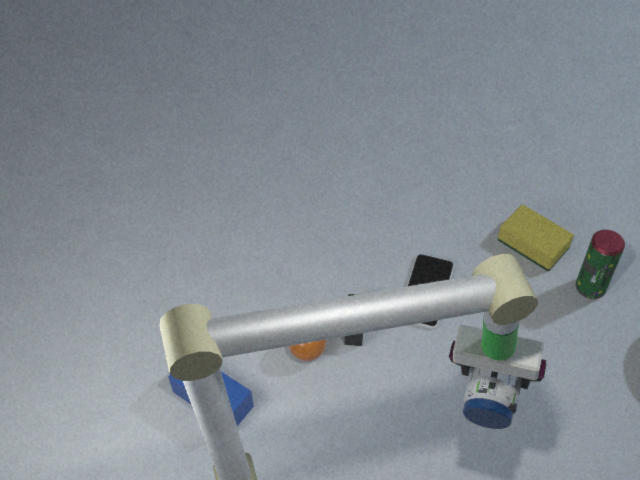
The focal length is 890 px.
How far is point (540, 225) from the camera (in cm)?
158.2
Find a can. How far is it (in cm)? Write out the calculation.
Pixel: (600, 263)
Edge pixels: (584, 258), (614, 270)
Apparent span = √((614 - 584)² + (270 - 258)²) = 32 px
Actual span ≈ 5.0 cm
Depth = focal length · actual span / apparent span = 890 · 5.0 / 32 = 139.1 cm
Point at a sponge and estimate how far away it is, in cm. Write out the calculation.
Pixel: (535, 237)
Edge pixels: (507, 219), (563, 254)
Apparent span = √((563 - 507)² + (254 - 219)²) = 66 px
Actual span ≈ 11.5 cm
Depth = focal length · actual span / apparent span = 890 · 11.5 / 66 = 155.1 cm
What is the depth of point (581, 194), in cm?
167.5
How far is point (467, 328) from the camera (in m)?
1.14
